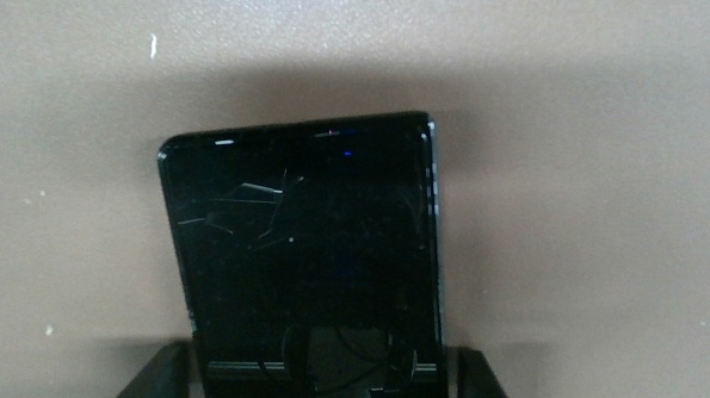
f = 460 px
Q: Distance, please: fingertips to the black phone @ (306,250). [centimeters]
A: 6.3 cm.
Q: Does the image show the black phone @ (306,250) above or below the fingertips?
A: Above.
